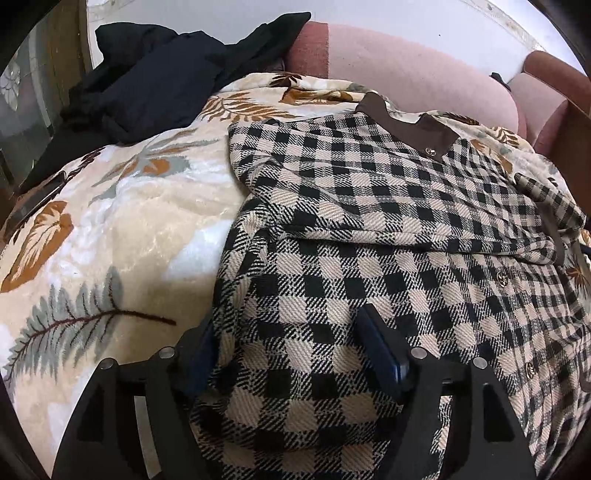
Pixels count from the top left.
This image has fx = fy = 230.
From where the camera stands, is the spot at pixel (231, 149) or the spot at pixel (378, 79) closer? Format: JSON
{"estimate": "spot at pixel (231, 149)"}
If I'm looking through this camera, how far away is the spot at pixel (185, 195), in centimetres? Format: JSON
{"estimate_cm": 14.8}
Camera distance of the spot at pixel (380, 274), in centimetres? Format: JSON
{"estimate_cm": 12.8}
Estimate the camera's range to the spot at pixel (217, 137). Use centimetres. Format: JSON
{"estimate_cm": 23.0}
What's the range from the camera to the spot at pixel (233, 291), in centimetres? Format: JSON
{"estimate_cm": 10.9}
